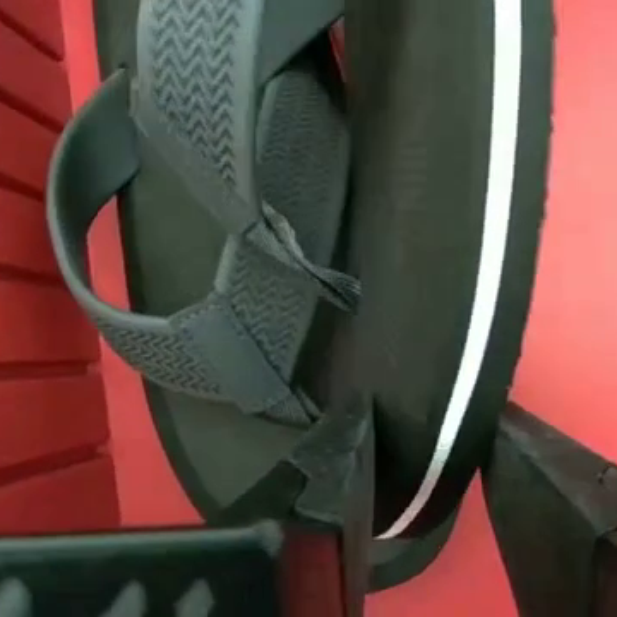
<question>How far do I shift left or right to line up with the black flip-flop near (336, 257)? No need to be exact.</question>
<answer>2 centimeters left.</answer>
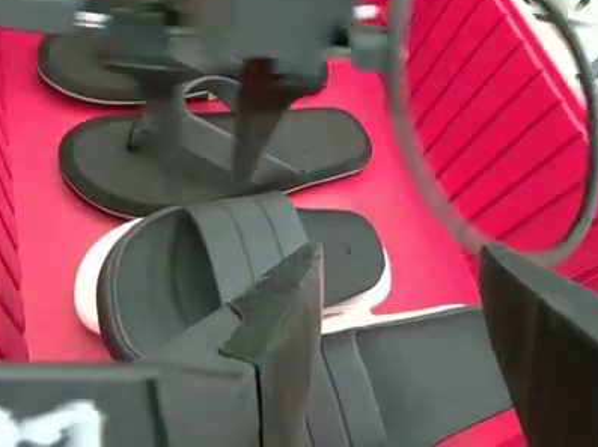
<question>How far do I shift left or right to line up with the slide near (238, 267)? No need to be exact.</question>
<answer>8 centimeters left.</answer>
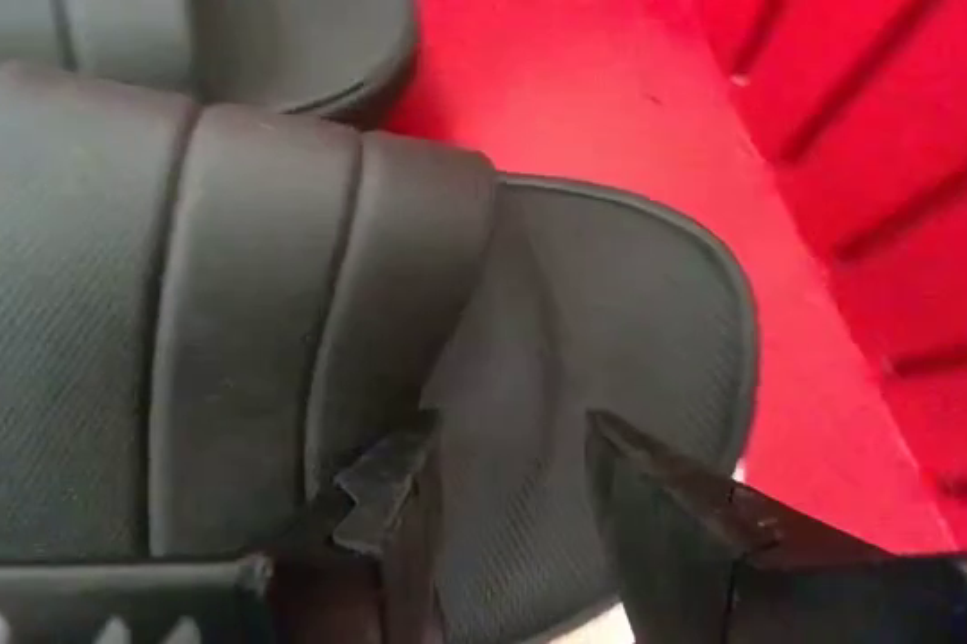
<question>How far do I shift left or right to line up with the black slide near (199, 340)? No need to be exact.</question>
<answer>5 centimeters left.</answer>
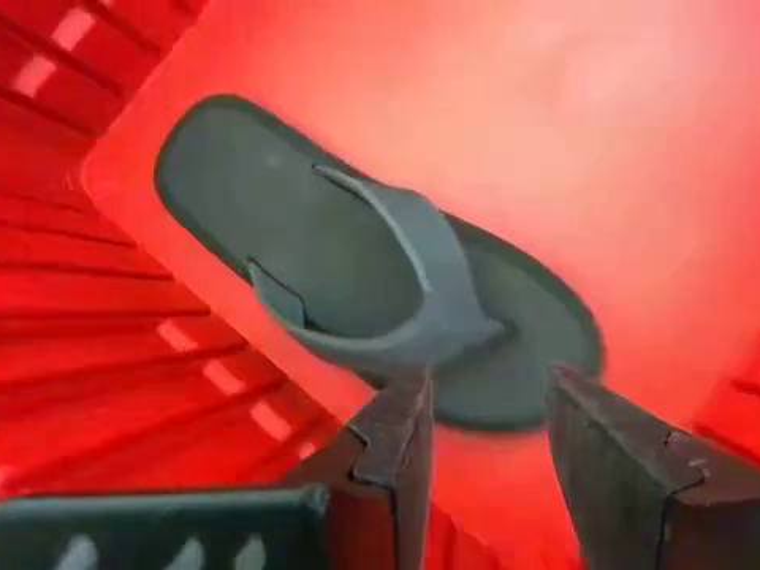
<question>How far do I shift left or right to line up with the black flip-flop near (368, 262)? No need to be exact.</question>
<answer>5 centimeters left.</answer>
